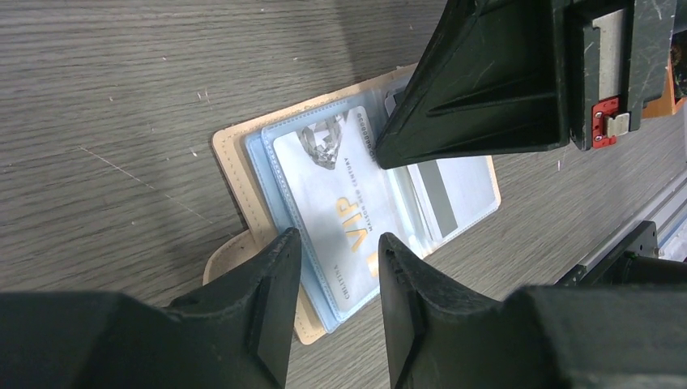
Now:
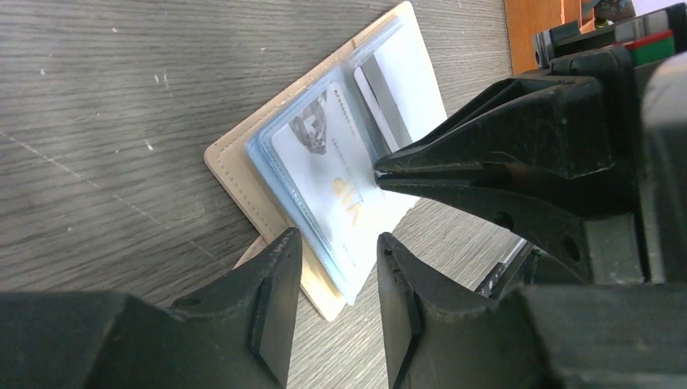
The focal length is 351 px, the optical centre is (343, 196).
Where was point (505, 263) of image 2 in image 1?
[586, 266]
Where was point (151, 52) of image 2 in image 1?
[194, 73]
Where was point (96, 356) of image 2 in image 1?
on the gripper
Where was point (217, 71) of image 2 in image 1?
[252, 84]
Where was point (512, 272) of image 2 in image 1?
[596, 276]
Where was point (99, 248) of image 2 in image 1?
[155, 239]
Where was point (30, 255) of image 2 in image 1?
[105, 243]
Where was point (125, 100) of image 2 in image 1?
[174, 116]
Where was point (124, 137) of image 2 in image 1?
[173, 147]
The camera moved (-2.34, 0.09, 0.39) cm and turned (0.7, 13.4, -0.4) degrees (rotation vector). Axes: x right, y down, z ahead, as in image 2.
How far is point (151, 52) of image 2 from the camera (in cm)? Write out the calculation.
Match in image 1: (194, 73)
Lens distortion: small
Corrected for the turn = (194, 73) rotated by (-0.7, -13.4, 0.4) degrees = (86, 59)
Shift in x = 86 - 151 = -65 px
Pixels from centre = 86 - 343 = -257 px
Depth = (focal length · move right - pixels from centre · move ahead) / shift = (351 · (-2.34) - (-257) · 0.39) / (-65) = (-821.34 - (-100.23)) / (-65) = -721.11 / (-65) = 11.1 cm
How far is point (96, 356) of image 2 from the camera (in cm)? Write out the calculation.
Match in image 1: it moves with the camera, so can't triangulate
Estimated depth ≈ 3.1 cm
